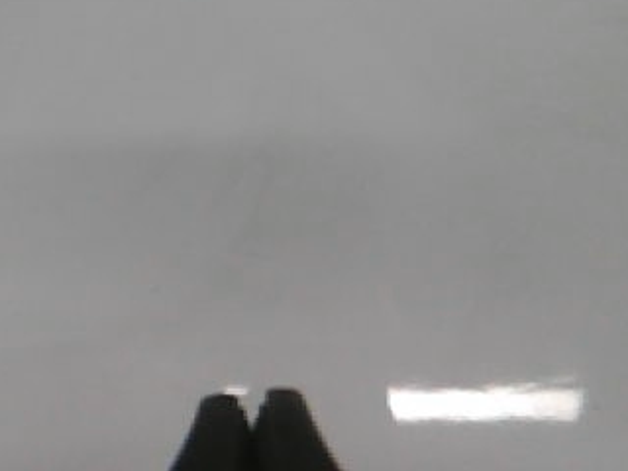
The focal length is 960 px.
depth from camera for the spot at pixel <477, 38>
0.189 m
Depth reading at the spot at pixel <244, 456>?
0.096 m
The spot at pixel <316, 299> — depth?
0.186 m
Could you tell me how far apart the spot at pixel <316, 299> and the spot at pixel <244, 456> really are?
0.091 m
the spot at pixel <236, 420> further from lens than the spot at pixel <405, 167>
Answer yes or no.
no
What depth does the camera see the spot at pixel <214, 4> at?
0.190 m
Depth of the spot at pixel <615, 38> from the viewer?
0.188 m
